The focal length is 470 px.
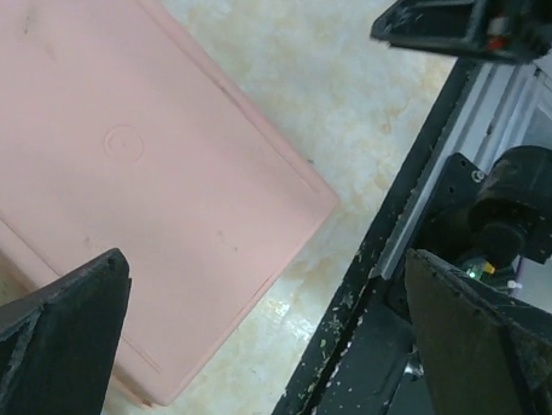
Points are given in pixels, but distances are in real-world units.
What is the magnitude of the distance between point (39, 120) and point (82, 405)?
0.217m

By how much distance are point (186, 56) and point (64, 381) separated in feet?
0.889

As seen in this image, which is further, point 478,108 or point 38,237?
point 478,108

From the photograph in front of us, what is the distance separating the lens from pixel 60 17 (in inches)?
11.83

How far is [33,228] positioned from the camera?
0.869ft

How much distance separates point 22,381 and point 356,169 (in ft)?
1.356

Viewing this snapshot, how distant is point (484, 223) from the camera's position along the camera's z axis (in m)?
0.386

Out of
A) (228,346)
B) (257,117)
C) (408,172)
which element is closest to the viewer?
(257,117)

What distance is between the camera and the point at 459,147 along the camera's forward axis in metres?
0.538

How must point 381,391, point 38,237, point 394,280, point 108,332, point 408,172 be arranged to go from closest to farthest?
1. point 108,332
2. point 38,237
3. point 381,391
4. point 394,280
5. point 408,172

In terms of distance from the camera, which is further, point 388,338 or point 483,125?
point 483,125

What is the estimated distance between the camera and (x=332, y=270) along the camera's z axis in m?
0.435

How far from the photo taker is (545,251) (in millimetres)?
371

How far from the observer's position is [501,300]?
101mm

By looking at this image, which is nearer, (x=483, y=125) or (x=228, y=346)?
(x=228, y=346)

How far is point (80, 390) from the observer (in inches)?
4.38

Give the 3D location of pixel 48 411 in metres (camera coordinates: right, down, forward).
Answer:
(-0.047, 0.042, 0.096)

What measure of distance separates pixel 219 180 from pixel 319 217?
0.079m

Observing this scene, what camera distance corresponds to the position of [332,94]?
1.585ft

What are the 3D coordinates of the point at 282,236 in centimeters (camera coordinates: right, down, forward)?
(0.4, 2.0, 32.8)

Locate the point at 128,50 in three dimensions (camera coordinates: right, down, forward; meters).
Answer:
(-0.100, -0.106, 0.314)

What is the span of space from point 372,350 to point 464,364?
34.1 cm

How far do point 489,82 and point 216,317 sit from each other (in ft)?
1.563
